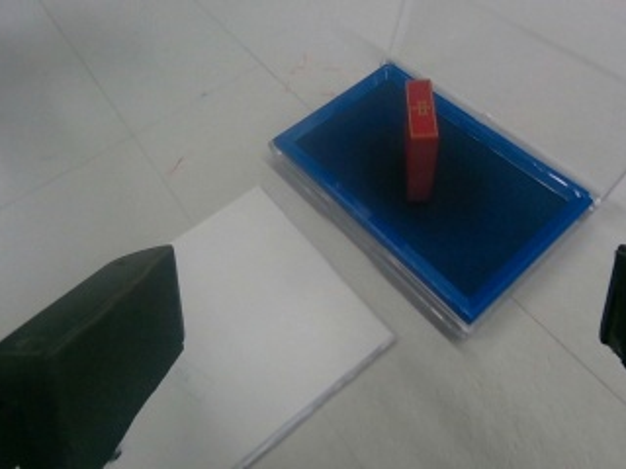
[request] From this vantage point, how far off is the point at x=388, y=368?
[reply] 17.1 cm
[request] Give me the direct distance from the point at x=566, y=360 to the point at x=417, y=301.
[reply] 6.3 cm
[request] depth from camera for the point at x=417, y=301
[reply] 18.2 cm
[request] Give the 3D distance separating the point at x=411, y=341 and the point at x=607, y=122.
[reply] 16.2 cm
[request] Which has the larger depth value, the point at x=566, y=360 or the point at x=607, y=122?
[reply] the point at x=607, y=122
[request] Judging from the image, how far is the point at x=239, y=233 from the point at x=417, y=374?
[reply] 10.7 cm
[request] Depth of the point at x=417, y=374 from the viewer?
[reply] 16.8 cm
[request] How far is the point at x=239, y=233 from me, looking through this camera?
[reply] 21.5 cm
